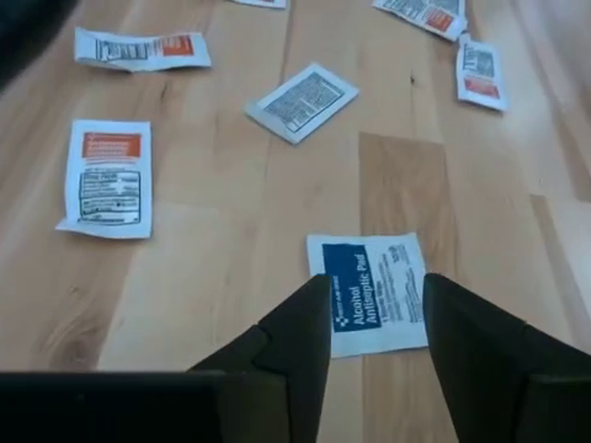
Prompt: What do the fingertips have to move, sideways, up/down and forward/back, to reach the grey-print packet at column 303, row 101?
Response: left 3.1 centimeters / up 4.5 centimeters / forward 12.0 centimeters

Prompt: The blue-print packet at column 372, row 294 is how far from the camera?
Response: 15.8 centimeters

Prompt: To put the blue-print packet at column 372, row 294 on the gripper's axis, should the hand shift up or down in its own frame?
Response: down

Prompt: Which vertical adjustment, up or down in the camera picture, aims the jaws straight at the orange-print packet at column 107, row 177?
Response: up

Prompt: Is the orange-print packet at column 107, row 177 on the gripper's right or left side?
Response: left

